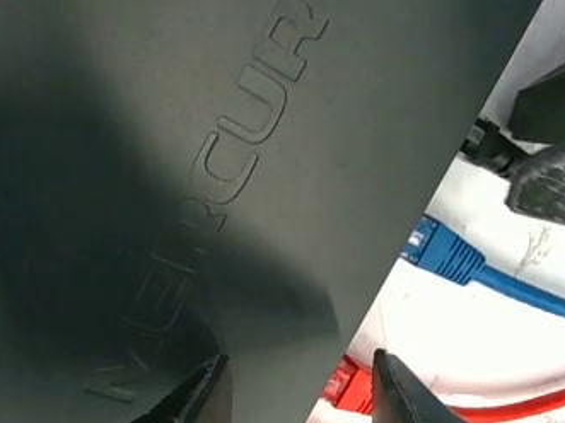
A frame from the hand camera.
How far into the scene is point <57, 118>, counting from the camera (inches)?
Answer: around 4.8 in
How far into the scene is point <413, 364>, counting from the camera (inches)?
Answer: around 8.1 in
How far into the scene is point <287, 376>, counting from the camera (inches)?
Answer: around 6.1 in
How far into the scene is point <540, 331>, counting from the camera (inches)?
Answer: around 8.8 in
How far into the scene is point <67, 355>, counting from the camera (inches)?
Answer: around 5.3 in
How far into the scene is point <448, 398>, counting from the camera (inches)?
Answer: around 8.5 in
